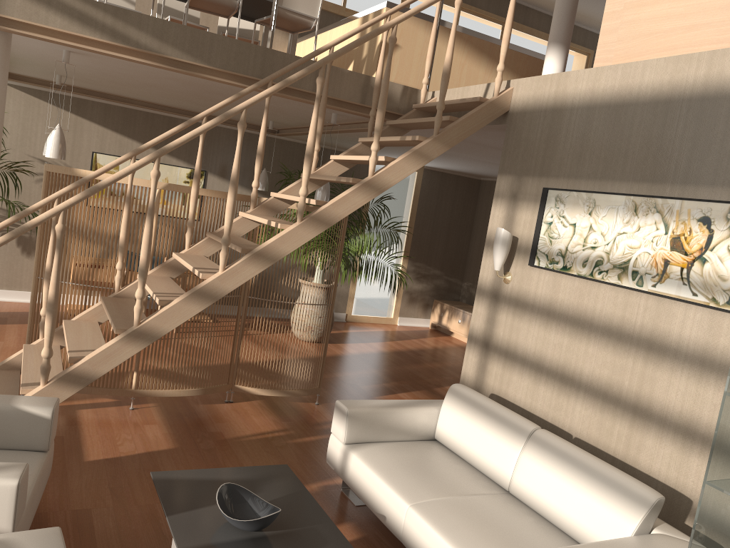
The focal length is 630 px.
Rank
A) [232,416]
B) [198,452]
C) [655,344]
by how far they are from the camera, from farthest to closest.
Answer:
1. [232,416]
2. [198,452]
3. [655,344]

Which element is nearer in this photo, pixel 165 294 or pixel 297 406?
pixel 165 294

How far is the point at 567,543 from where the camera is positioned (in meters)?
2.79

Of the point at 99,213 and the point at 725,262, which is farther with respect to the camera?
the point at 99,213

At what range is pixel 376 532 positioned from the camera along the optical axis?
339cm

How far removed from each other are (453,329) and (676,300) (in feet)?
20.3

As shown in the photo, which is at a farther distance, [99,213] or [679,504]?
[99,213]

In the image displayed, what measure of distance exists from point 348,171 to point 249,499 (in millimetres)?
6465

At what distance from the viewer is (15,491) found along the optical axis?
7.25 ft

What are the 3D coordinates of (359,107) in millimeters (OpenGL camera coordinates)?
(-42, 1309, -4971)

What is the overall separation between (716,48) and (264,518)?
3115 millimetres

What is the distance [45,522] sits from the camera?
2990 mm

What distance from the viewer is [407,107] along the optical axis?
511cm

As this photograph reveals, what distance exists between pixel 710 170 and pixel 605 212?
0.60 meters

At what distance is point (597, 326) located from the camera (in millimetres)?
3449

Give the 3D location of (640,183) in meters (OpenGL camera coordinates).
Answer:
(1.43, 0.47, -3.29)

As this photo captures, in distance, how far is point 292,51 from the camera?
588 centimetres

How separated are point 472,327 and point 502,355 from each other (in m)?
0.37

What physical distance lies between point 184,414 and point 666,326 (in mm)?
3277

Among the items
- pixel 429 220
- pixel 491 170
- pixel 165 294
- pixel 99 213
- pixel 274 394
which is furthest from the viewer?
pixel 429 220

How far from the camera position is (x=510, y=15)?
4.15 metres

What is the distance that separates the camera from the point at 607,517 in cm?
270

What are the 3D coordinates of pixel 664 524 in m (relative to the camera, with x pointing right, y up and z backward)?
(1.28, -1.07, -2.71)
